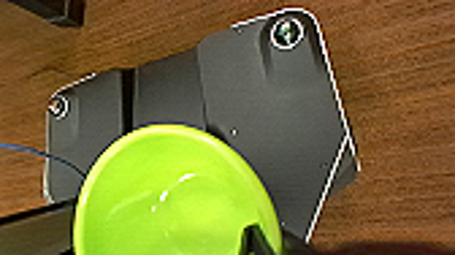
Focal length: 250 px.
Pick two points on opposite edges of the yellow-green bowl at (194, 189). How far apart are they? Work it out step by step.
Real span: about 10.5 cm
Edge pixels: (82, 189), (264, 189)
Span in pixels = 264 - 82 = 182 px
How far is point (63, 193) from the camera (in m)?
0.56
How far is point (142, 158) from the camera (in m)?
0.16
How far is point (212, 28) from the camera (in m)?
0.60
